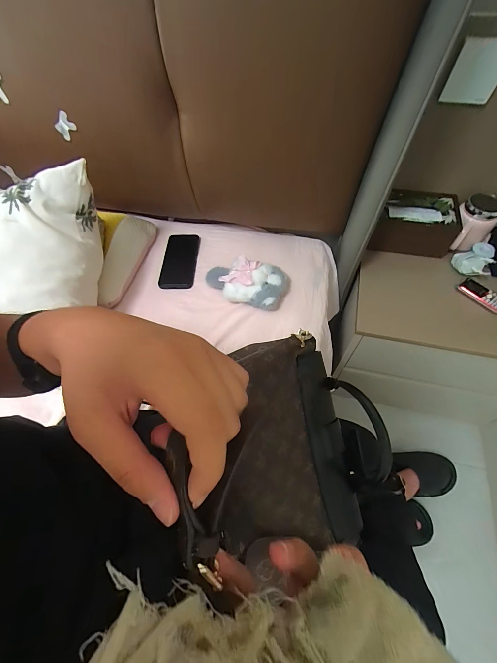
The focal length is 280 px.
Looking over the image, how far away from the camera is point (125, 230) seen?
2.191 ft

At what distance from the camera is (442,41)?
39.4cm

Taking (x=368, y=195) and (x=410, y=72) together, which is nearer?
(x=410, y=72)

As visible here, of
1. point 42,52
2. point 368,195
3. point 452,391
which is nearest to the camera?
point 42,52

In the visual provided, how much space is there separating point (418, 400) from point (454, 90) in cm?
77.4

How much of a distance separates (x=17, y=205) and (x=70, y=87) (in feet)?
0.685

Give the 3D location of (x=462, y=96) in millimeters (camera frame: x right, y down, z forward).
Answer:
(408, -447, 543)

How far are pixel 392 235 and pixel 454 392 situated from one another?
1.560 ft

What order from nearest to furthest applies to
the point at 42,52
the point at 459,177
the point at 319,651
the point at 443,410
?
the point at 319,651 < the point at 42,52 < the point at 459,177 < the point at 443,410

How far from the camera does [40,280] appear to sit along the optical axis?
18.66 inches

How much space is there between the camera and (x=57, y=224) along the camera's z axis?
19.38 inches

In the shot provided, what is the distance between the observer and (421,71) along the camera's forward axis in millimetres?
424

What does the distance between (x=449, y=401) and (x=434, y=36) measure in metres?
0.837

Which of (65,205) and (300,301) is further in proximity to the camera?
(300,301)

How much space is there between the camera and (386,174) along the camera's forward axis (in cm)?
52.5

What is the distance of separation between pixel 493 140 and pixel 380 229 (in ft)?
0.880

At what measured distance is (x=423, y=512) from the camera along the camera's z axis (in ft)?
2.618

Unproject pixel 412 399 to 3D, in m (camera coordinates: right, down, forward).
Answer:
(0.516, 0.213, 0.897)

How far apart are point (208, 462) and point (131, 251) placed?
0.651 metres

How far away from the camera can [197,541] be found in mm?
138

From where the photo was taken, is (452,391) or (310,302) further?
(452,391)

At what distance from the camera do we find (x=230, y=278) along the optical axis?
60.2 centimetres

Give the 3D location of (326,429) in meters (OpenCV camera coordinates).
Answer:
(0.105, 0.133, 0.385)
